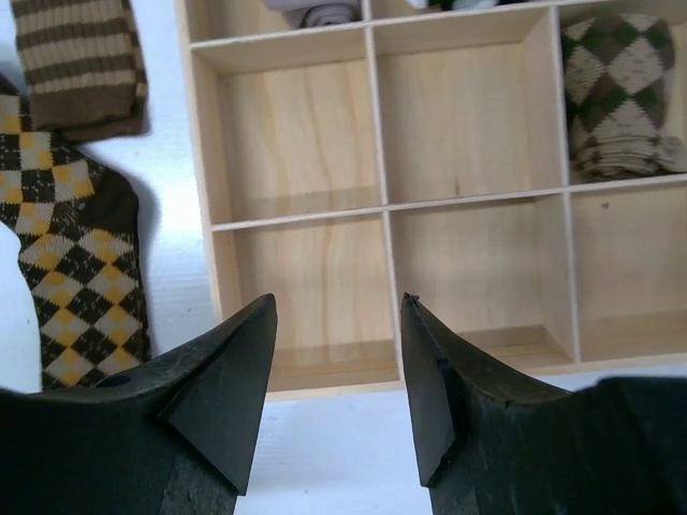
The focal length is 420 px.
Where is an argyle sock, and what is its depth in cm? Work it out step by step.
Position in the image: (70, 209)
Edges: (15, 233), (135, 223)
Apparent size = sqrt((135 - 15)**2 + (233 - 223)**2) = 120 px
Actual size ~ 9.0 cm
Depth = focal length * actual size / apparent size = 420 * 9.0 / 120 = 31.5 cm
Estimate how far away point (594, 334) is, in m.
0.302
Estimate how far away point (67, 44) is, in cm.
29.0
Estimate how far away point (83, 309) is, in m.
0.304
